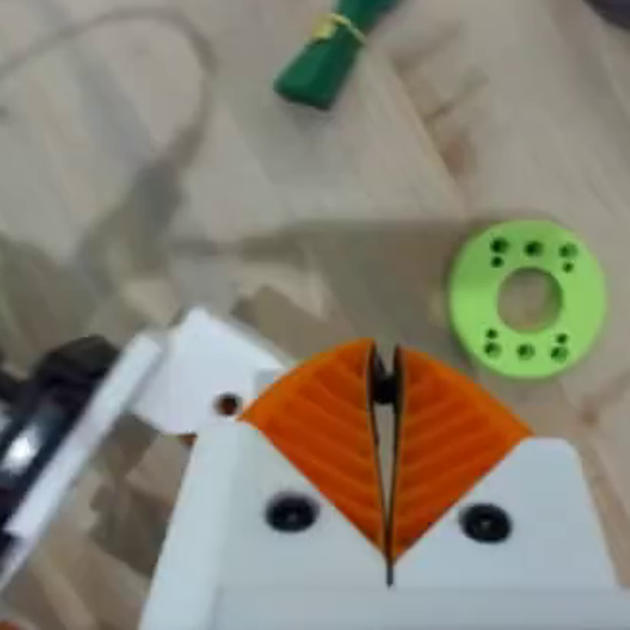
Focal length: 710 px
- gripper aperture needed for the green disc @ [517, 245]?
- 8.8cm
